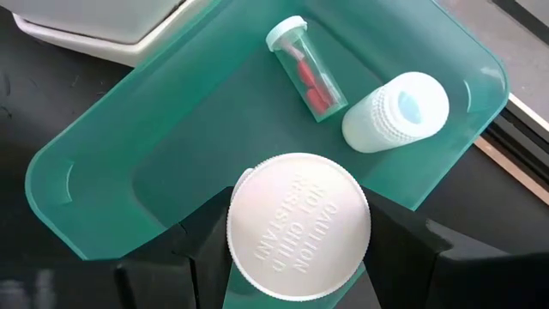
Figure out whether the white-capped bottle at pixel (298, 225) or the all-white bottle at pixel (396, 112) is nearer the camera.

the white-capped bottle

Next: overall length of the all-white bottle at pixel (396, 112). Use centimetres.

6.1 cm

What gripper opening do I need for the all-white bottle at pixel (396, 112)? Use centimetres.

3.1 cm

